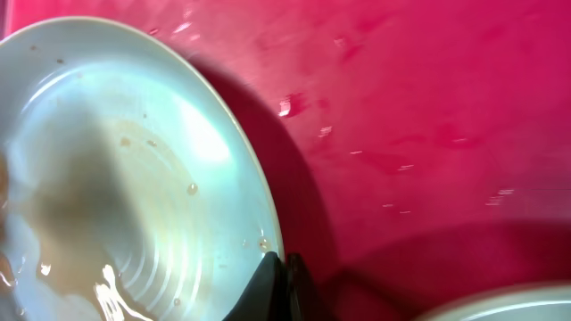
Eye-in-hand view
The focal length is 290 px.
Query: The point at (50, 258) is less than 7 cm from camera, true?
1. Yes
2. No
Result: 2
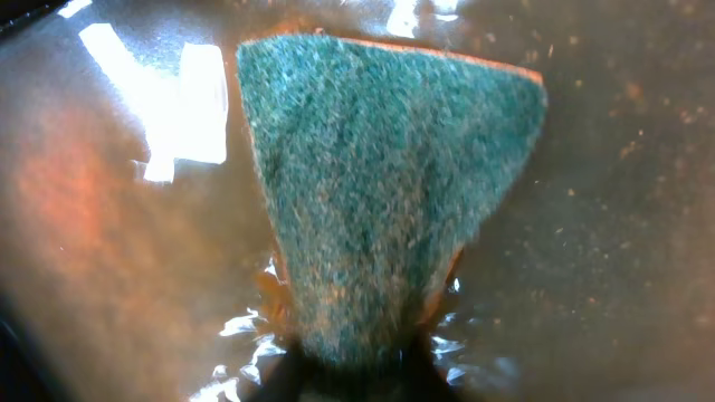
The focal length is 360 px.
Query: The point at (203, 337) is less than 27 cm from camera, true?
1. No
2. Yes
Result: 2
